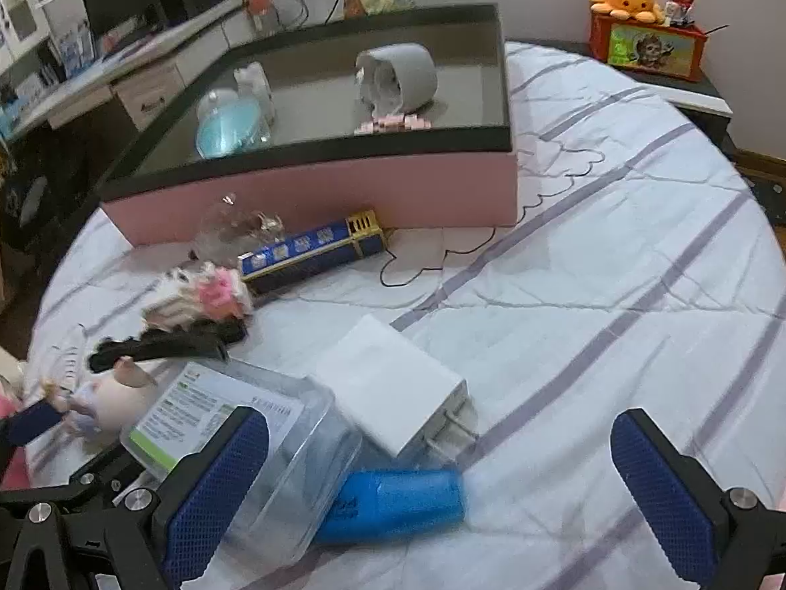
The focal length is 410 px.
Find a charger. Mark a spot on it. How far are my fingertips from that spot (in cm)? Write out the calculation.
Where the fingertips would meet: pixel (440, 409), depth ≈ 12.9 cm
Charger: pixel (394, 393), depth ≈ 14.6 cm
Ahead = object depth − fingertip depth = 14.6 − 12.9 = 1.7 cm
Right of the fingertips ≈ -1.7 cm
Down from the fingertips ≈ -0.1 cm
Total distance = √(ahead² + right² + down²) = √(1.7² + (-1.7)² + (-0.1)²) = 2.4 cm
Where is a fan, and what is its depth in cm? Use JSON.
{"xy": [397, 83], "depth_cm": 27.7}
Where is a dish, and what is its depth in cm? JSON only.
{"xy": [231, 126], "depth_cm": 25.3}
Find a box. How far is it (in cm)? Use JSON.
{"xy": [324, 186], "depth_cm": 20.1}
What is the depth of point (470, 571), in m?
0.119
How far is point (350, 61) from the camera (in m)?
0.357
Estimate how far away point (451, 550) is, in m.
0.125
